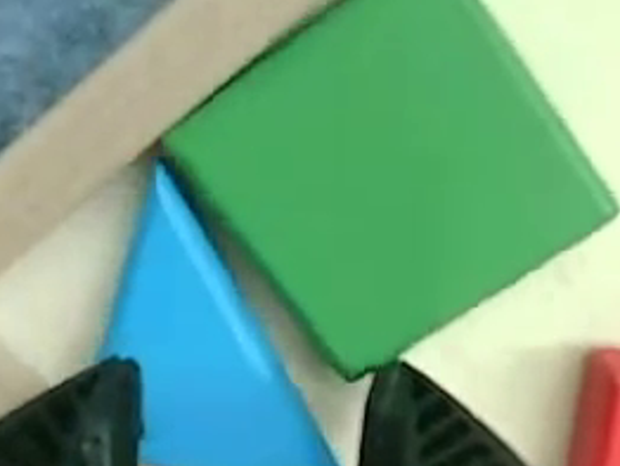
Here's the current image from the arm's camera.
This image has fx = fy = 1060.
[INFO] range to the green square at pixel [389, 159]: 11 centimeters
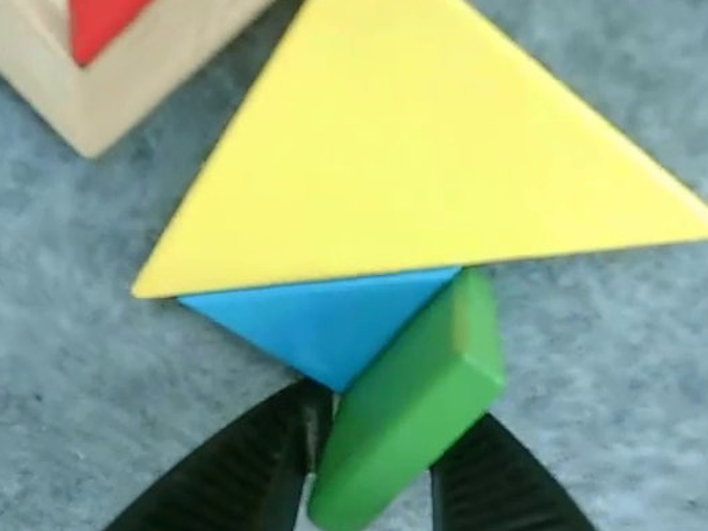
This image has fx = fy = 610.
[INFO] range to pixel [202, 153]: 10 centimeters
